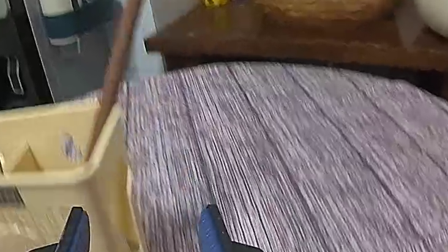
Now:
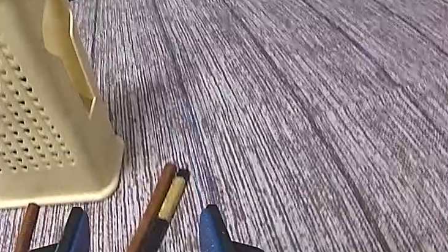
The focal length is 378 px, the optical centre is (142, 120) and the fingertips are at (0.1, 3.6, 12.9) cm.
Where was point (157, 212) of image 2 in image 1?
out of view
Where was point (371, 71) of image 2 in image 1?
[396, 221]
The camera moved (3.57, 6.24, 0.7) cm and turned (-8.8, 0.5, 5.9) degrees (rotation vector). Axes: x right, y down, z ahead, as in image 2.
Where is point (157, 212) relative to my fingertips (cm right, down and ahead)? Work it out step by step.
Match in image 1: out of view, so can't triangulate
Estimated depth: about 22.3 cm
Right of the camera: about 0.9 cm
Down from the camera: about 5.6 cm
Offset = (right, down, depth) - fingertips = (0.9, 5.6, 22.3) - (0.1, 3.6, 12.9) = (0.8, 2.0, 9.4) cm
Is that point where the fingertips would close? no
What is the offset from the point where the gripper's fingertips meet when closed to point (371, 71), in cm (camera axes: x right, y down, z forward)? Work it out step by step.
Match in image 1: (396, 221)
Lens distortion: too large to triangulate
Estimated depth: about 26.6 cm
Right of the camera: about 18.7 cm
Down from the camera: about -4.0 cm
Offset = (right, down, depth) - fingertips = (18.7, -4.0, 26.6) - (0.1, 3.6, 12.9) = (18.6, -7.6, 13.7) cm
Is that point where the fingertips would close? no
